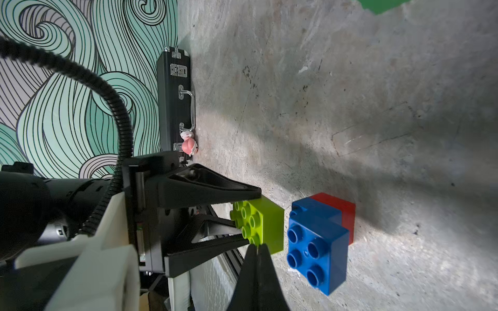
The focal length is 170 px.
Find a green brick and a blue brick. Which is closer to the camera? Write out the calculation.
Green brick: at (256, 215), depth: about 12.9 cm
Blue brick: at (319, 239), depth: about 9.9 cm
Comparison: 9.9 < 12.9
Answer: blue brick
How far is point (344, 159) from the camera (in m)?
0.142
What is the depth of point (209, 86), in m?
0.366
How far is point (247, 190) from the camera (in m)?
0.145
